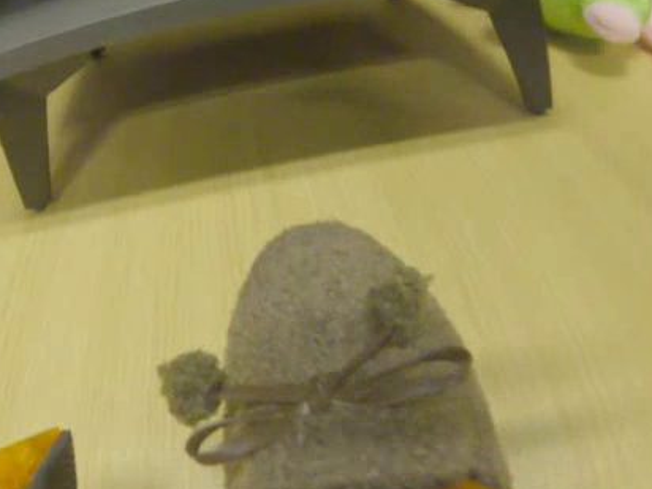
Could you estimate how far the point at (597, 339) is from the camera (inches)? 8.1 in
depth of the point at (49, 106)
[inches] 16.6 in
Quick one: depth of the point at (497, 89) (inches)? 14.7 in
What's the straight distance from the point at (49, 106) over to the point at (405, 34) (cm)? 35.5 cm
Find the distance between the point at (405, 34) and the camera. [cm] 44.9 cm
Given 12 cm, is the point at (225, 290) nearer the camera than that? no
